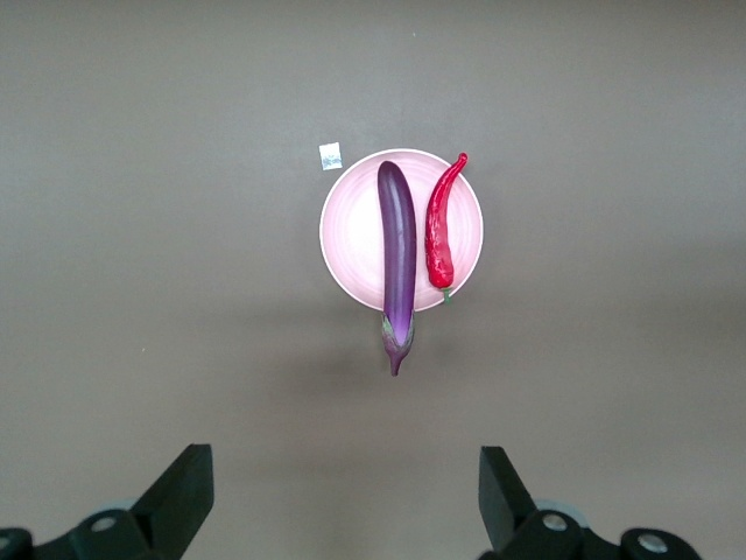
sideways and up-down TCP shift to the eggplant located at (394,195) (mm; count right and up as positive):
[30, 133]
approach-axis distance from the jaw tips to the red chili pepper (mm):
386
finger-to-pink plate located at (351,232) gap (mm):
418
side offset from the fingertips to the red chili pepper (mm; positive means right):
84
the eggplant ahead of fingertips along the tool axis (mm):
368
